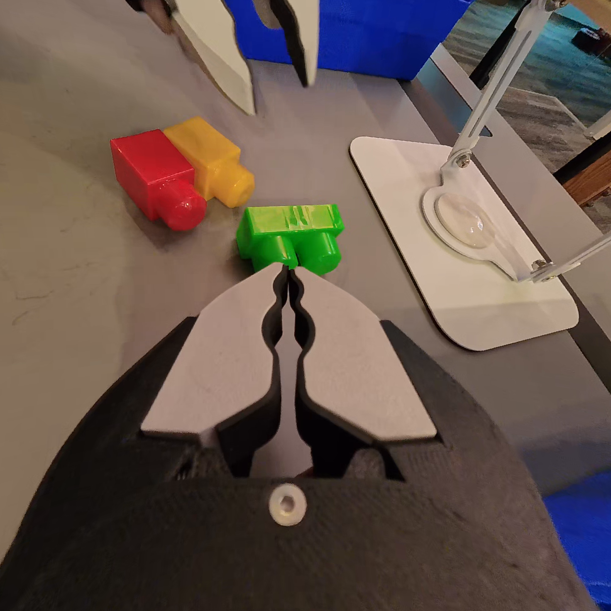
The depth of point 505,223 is 32 cm.
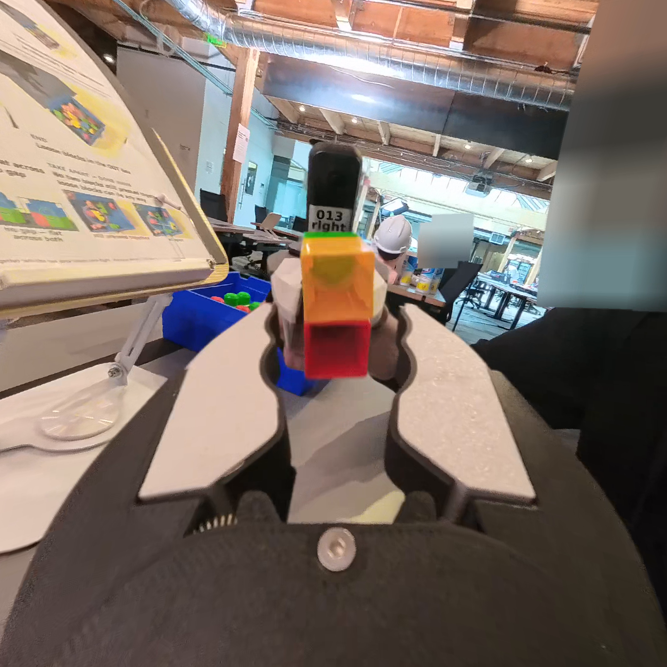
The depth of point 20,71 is 26 cm.
